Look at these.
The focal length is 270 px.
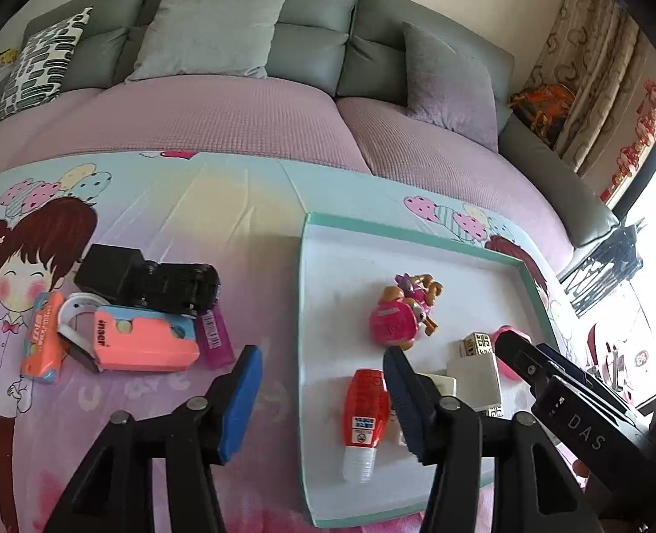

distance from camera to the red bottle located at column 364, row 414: 148 millimeters
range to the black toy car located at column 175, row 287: 155 millimeters
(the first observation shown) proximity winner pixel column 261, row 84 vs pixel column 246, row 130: Pixel column 246, row 130
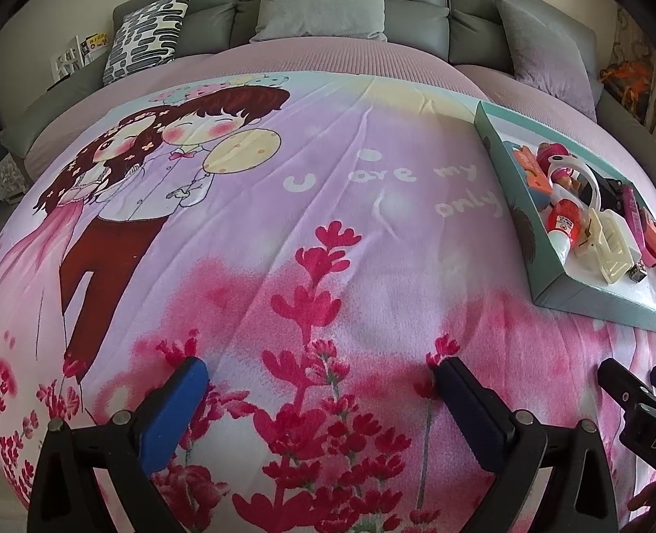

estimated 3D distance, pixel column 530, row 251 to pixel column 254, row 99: 290 millimeters
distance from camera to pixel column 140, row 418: 58 millimeters
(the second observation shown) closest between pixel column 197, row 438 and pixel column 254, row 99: Pixel column 197, row 438
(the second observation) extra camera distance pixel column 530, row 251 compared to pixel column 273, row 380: 30 millimeters
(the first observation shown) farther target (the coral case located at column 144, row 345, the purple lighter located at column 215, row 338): The purple lighter
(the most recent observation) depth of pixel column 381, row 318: 117 millimeters
